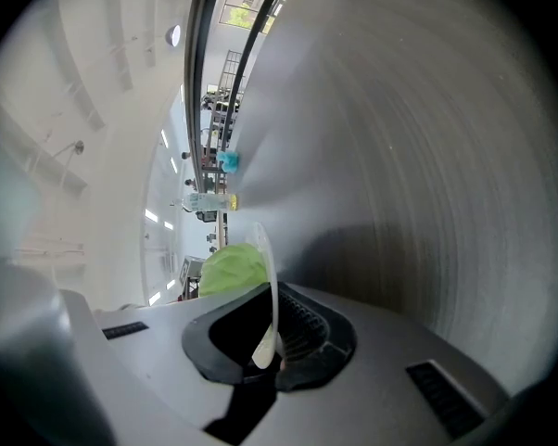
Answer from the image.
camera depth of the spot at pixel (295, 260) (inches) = 6
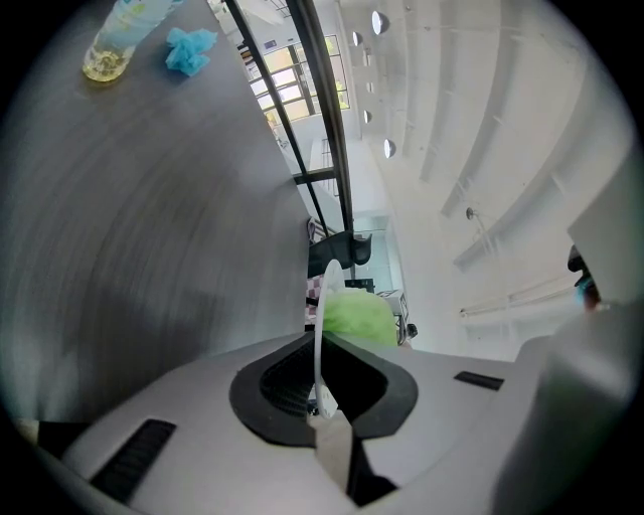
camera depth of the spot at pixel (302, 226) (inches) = 31
